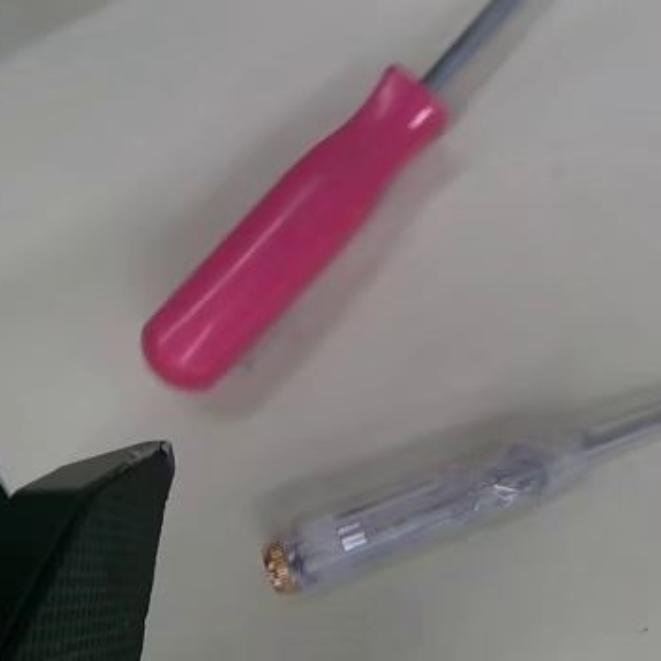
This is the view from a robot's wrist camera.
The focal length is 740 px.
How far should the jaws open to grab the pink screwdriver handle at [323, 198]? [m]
0.021
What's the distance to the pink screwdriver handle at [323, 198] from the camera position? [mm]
168
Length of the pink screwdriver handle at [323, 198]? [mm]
91
